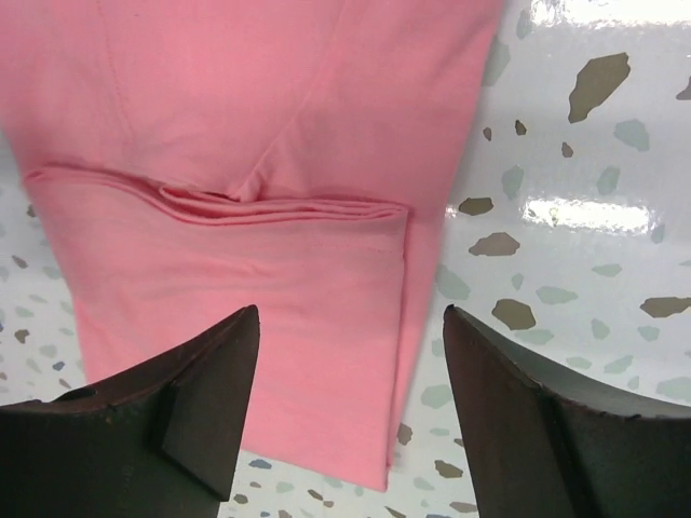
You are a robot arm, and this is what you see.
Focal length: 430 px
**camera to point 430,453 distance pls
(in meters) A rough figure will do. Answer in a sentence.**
The camera is separated from point 430,453 by 0.27 meters.

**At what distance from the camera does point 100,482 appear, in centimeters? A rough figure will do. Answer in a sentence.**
Along the camera's viewing axis, point 100,482 is 6 centimeters out.

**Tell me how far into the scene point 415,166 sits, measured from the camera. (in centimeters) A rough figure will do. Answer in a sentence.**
The distance from the camera to point 415,166 is 17 centimeters.

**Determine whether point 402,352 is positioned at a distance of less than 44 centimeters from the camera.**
yes

